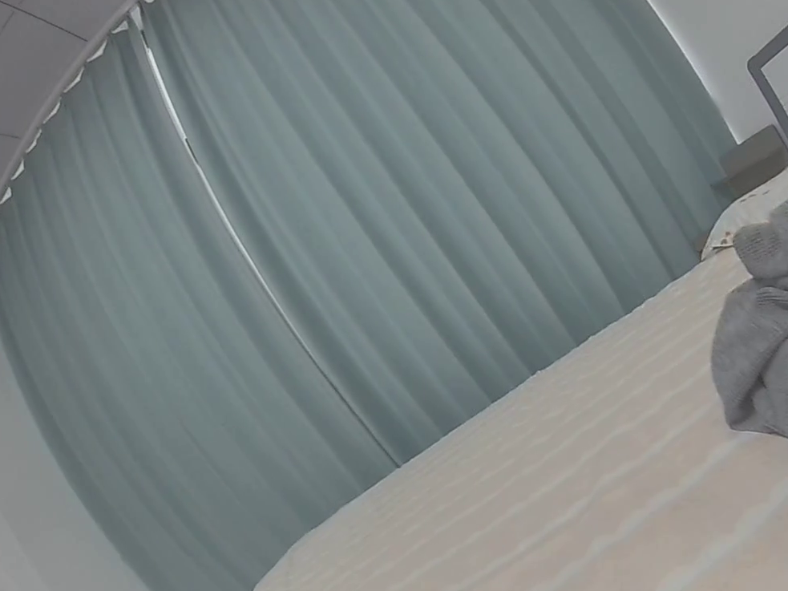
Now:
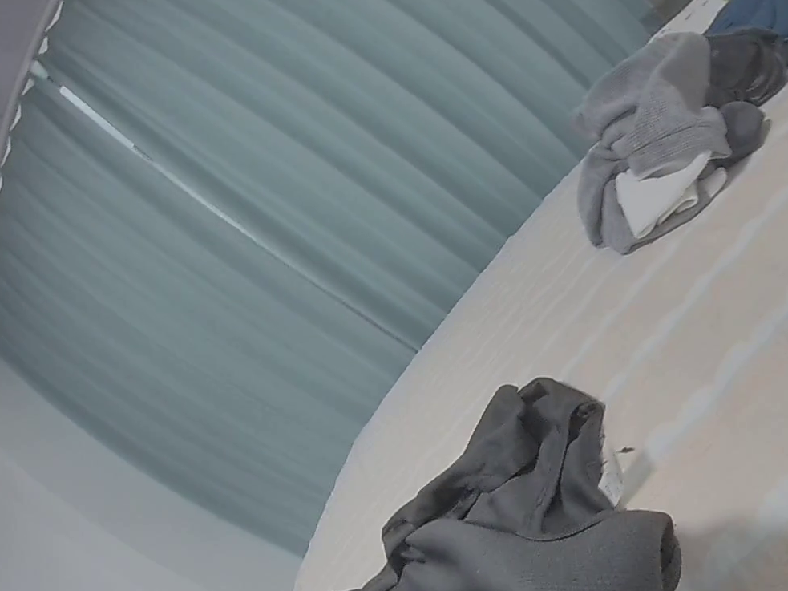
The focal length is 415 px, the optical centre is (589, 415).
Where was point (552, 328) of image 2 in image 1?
[676, 554]
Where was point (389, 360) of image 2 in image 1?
[362, 464]
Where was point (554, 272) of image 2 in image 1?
[642, 443]
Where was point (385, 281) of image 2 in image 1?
[385, 380]
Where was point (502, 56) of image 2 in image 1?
[575, 185]
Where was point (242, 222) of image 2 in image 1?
[258, 262]
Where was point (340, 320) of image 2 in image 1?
[322, 404]
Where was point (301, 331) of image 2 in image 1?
[277, 401]
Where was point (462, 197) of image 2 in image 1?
[494, 317]
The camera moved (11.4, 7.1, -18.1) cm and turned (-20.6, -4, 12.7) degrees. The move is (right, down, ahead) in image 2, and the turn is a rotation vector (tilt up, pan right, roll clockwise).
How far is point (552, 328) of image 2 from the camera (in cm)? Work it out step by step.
Same point in image 1: (676, 554)
Lens distortion: small
Corrected for the turn = (676, 554) rotated by (20.6, 4, -12.7) degrees = (714, 377)
Disparity in x = 714 - 552 = 162 px
Pixels from centre = 714 - 589 = 125 px
Depth = (focal length * move right - pixels from centre * move ahead) / disparity = (415 * 11.4 - 125 * (-18.1)) / 162 = (4731 - (-2262.5)) / 162 = 6993.5 / 162 = 43.2 cm
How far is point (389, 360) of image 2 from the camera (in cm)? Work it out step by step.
Same point in image 1: (362, 464)
Lens distortion: too large to triangulate
Depth by eye: about 165.4 cm
